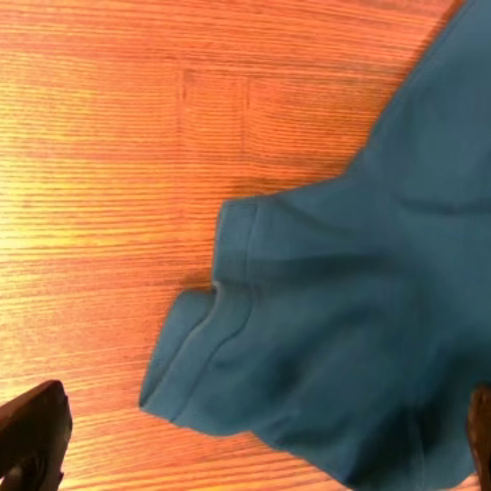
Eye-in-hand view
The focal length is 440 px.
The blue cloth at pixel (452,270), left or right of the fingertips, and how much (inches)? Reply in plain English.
Approximately 4.8 inches to the right.
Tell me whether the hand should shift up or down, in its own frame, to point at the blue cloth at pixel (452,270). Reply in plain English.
To aim directly at the blue cloth at pixel (452,270), the end effector must shift, in its own frame, down.
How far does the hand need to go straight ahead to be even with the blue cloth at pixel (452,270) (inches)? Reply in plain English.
The blue cloth at pixel (452,270) is 7.4 inches ahead.
